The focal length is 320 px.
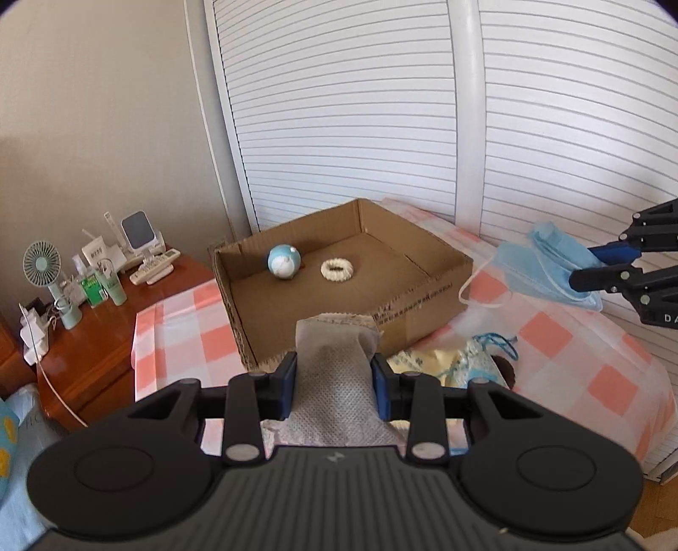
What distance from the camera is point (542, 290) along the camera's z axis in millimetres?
199

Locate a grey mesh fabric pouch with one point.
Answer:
(335, 360)

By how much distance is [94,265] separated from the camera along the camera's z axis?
1.646 ft

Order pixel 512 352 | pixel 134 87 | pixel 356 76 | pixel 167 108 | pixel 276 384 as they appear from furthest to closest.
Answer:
pixel 167 108
pixel 134 87
pixel 356 76
pixel 512 352
pixel 276 384

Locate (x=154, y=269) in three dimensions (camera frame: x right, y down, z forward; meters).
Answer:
(-0.402, -0.031, 0.620)

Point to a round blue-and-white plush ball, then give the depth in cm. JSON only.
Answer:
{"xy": [284, 262], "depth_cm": 41.8}

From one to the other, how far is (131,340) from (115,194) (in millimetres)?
485

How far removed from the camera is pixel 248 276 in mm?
463

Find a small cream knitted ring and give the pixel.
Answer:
[337, 270]

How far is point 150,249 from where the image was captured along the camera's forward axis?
2.264ft

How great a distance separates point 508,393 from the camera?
79 millimetres

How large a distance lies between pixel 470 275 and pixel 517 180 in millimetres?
241

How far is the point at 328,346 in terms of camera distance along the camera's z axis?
14.0 centimetres

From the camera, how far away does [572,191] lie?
37.1 cm

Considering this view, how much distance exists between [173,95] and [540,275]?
38.98 inches

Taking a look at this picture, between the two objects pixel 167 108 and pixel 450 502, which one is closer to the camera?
pixel 450 502

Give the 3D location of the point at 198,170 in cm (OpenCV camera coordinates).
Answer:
(-43.5, -35.8, 88.9)

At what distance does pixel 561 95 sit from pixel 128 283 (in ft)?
3.003

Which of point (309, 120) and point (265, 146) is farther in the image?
point (265, 146)

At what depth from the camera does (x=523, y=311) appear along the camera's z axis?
1.123 feet
